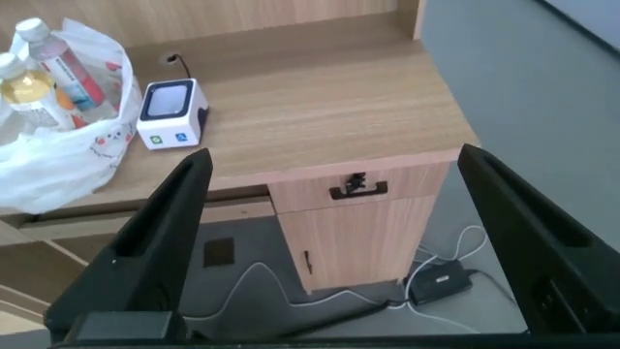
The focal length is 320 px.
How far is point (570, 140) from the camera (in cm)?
144.7
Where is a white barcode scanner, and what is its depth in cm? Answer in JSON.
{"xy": [160, 126], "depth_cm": 48.9}
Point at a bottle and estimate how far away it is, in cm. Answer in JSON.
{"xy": [52, 53], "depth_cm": 50.4}
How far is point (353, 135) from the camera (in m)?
0.508
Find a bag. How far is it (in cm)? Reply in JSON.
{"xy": [56, 164], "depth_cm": 44.9}
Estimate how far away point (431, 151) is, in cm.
49.0
